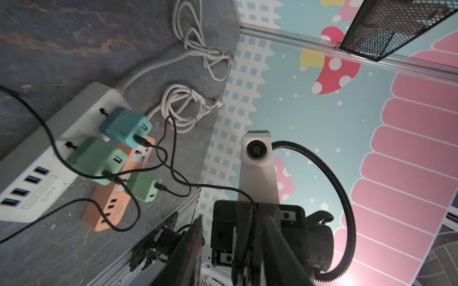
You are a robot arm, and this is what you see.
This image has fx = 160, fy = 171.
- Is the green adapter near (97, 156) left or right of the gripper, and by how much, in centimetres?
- 15.1 centimetres left
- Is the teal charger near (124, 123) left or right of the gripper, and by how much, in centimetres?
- 13.6 centimetres left
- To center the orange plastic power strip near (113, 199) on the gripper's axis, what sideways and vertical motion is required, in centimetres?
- 19.9 centimetres left and 12.0 centimetres down
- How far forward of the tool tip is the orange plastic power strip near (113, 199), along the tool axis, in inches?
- ~5.4 inches
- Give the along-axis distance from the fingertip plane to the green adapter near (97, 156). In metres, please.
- ~0.091 metres
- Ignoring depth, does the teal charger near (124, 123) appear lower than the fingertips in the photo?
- no
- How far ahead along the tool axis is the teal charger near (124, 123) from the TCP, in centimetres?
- ~12.9 centimetres
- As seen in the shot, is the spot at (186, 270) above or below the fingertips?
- below
